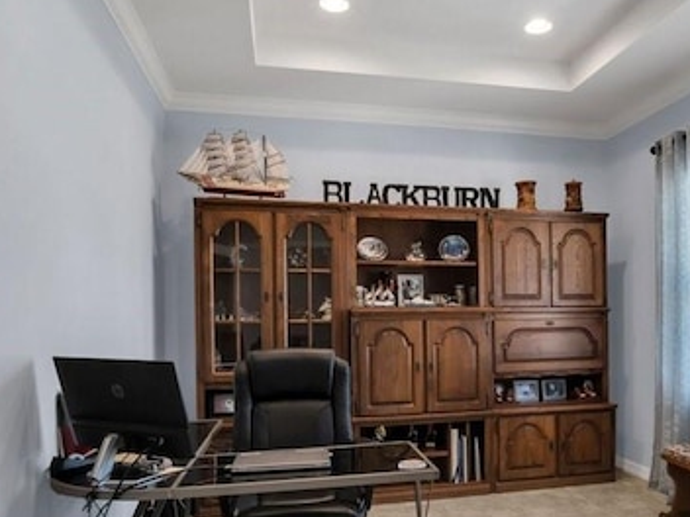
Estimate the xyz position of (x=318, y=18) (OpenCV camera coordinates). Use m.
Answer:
(-0.12, -1.38, 3.68)

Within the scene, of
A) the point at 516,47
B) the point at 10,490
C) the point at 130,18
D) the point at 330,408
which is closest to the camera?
the point at 10,490

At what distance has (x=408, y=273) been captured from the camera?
436 centimetres

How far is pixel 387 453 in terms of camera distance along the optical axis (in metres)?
2.18

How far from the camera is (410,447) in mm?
2231

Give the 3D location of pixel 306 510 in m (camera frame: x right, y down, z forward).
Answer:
(-0.14, 0.93, 2.16)

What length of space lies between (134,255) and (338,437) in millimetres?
1610

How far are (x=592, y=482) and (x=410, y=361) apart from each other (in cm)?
163

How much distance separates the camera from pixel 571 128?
4.67 m

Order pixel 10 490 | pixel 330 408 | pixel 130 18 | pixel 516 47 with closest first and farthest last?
pixel 10 490 < pixel 330 408 < pixel 130 18 < pixel 516 47

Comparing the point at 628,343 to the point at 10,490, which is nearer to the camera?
the point at 10,490

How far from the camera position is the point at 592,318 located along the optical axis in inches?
163

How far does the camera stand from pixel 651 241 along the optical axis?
160 inches

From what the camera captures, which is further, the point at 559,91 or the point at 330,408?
the point at 559,91

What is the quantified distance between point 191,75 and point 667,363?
3570 millimetres

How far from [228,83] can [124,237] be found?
1409 mm

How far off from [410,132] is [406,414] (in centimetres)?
210

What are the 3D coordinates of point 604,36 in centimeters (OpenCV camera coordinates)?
(162, -138, 361)

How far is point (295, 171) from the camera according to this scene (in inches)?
175

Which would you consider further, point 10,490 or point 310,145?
point 310,145

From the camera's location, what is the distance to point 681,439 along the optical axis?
3.40 meters

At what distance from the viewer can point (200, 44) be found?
11.8 feet

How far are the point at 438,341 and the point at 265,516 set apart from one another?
6.83 ft
